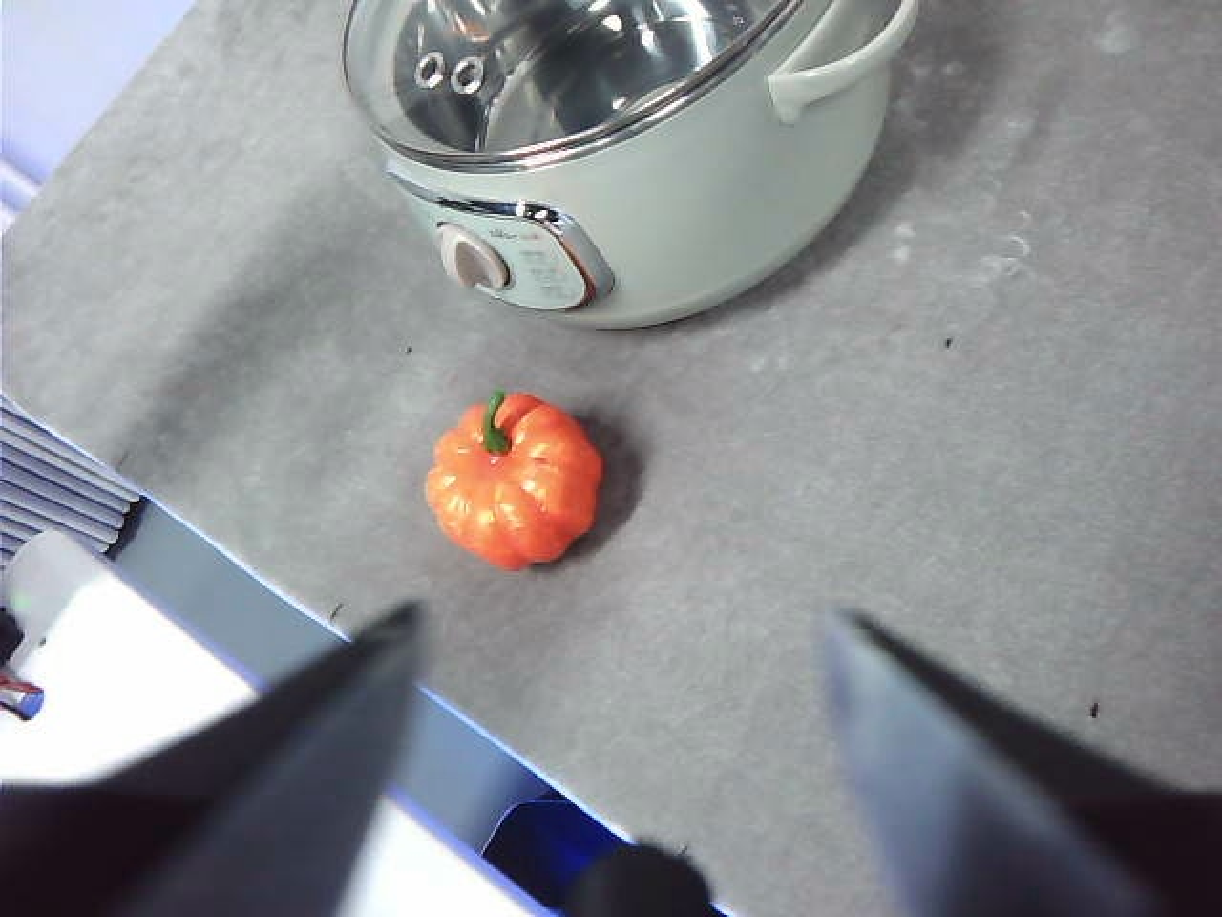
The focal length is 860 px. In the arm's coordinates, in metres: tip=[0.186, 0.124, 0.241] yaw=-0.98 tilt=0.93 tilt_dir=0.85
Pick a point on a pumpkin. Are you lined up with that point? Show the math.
Pumpkin: at (512, 480)
Spot straight below the gripper: (815, 818)
Offset right in the picture ≈ -0.113 m
Offset up in the picture ≈ 0.136 m
Picture right, in the arm's axes = (cos(yaw), sin(yaw)) = (cos(-0.98), sin(-0.98)) = (0.557, -0.830)
Picture up, in the arm's axes = (-sin(yaw), cos(yaw)) = (0.830, 0.557)
Move = offset right * picture right + offset up * picture up = -0.113 * (0.557, -0.830) + 0.136 * (0.830, 0.557) = (0.050, 0.170) m
Goal = tip + move = (0.186, 0.124) + (0.050, 0.170) = (0.236, 0.294) m
Distance to move = sqrt(0.050^2 + 0.170^2) = 0.177 m
Lined up (within 0.02 m)? 0.177 >= 0.02, so no
